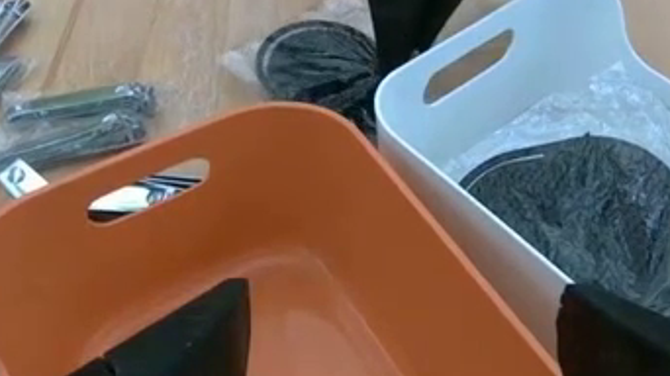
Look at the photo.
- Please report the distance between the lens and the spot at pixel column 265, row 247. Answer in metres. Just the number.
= 0.28
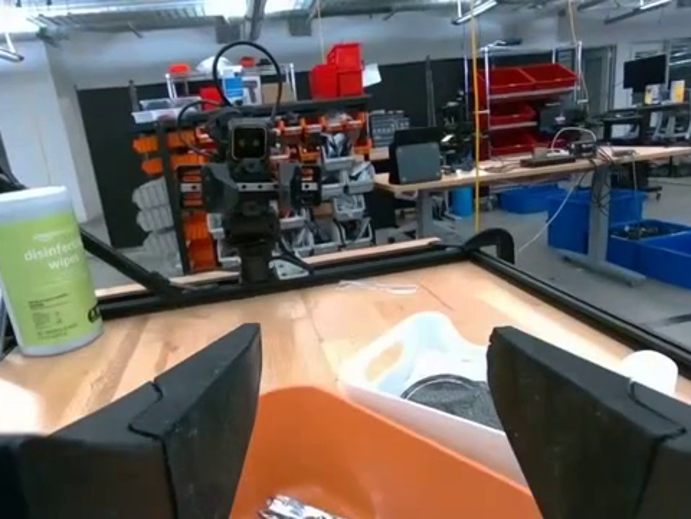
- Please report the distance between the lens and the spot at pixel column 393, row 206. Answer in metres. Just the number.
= 3.96
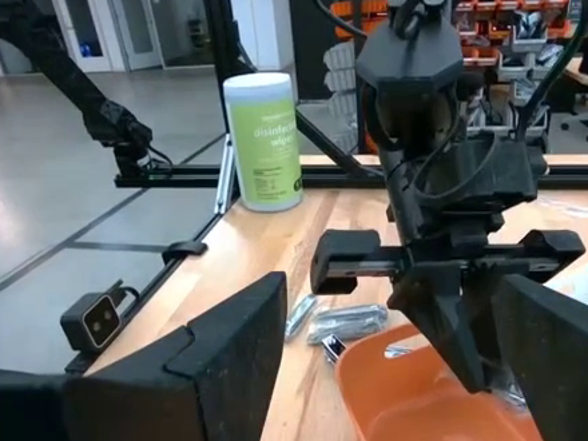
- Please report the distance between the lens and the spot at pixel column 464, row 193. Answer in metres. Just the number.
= 0.24
